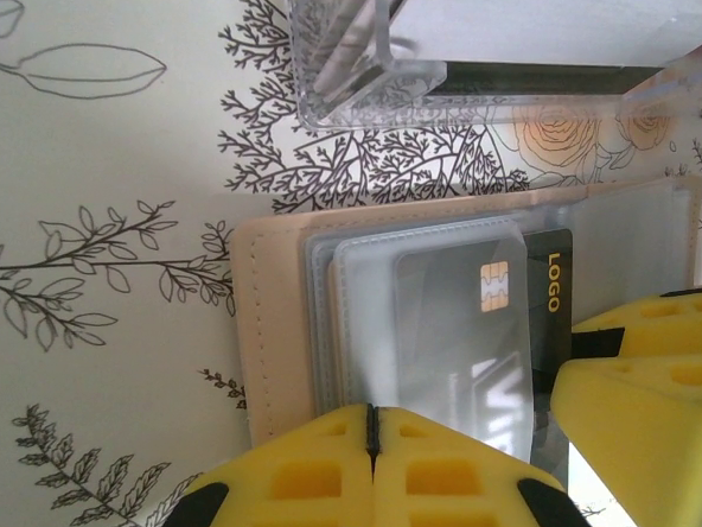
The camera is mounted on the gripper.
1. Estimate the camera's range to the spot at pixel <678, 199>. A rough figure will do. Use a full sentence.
From where the picture was taken, the spot at pixel <678, 199> is about 15 cm away.
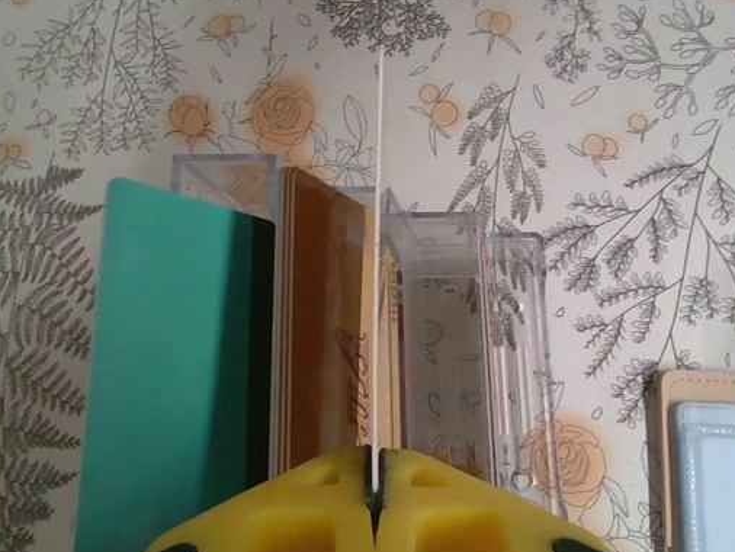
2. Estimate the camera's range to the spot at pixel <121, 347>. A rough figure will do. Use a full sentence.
From where the picture was taken, the spot at pixel <121, 347> is about 11 cm away.
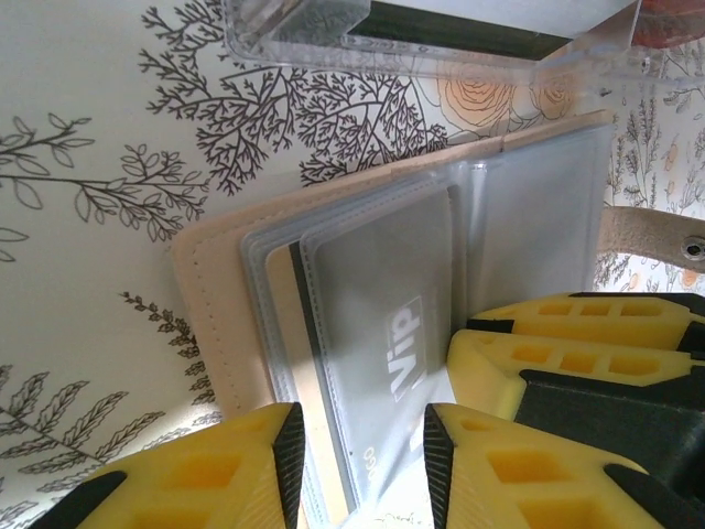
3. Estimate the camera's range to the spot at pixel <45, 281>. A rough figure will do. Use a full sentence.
From where the picture was taken, the spot at pixel <45, 281> is about 8 cm away.
